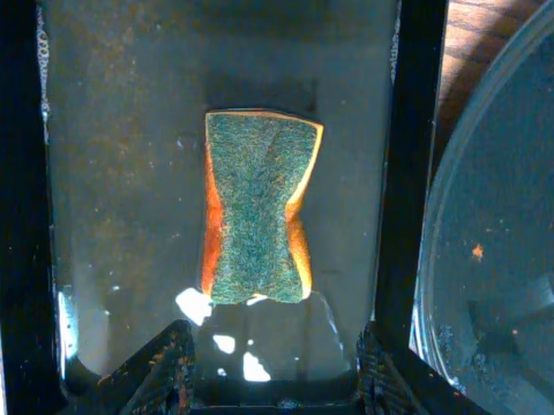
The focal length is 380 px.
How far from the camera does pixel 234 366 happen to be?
213 millimetres

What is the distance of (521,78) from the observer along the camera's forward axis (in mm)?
195

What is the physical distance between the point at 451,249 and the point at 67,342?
0.218 meters

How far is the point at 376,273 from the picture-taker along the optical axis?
0.688 ft

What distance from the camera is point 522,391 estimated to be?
0.231 meters

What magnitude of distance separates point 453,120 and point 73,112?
19.7 centimetres

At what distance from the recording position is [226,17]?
181mm

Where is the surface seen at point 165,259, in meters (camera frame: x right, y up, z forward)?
(-0.059, -0.028, 0.199)

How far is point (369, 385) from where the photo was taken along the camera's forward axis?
8.6 cm

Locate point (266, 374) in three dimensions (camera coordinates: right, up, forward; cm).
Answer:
(-0.6, -9.6, 21.5)

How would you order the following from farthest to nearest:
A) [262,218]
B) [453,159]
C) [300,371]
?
[300,371] → [453,159] → [262,218]

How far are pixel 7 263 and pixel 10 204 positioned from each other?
2.6cm

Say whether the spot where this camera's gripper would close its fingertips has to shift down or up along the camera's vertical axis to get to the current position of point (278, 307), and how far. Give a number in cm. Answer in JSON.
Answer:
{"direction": "down", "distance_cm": 2.2}

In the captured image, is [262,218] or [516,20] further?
[516,20]

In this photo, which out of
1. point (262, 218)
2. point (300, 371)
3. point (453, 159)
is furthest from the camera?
point (300, 371)

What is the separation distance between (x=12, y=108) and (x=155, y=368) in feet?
0.486

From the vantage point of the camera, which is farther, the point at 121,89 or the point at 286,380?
the point at 286,380

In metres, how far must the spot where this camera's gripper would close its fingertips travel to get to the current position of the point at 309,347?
0.130

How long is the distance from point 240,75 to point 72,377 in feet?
0.614

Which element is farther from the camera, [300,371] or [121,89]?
[300,371]

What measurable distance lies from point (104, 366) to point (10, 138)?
0.128 meters

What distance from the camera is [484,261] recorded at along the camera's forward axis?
21.4 cm

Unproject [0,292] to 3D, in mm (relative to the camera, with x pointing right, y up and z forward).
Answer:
(-117, -36, 157)

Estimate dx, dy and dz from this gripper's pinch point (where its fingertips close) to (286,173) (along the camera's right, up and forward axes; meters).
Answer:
(0.005, 0.049, 0.071)

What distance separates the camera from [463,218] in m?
0.207

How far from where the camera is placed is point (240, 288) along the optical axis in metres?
0.174

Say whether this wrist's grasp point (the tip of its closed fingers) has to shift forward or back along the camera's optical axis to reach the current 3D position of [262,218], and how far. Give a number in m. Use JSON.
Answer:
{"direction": "forward", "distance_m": 0.073}
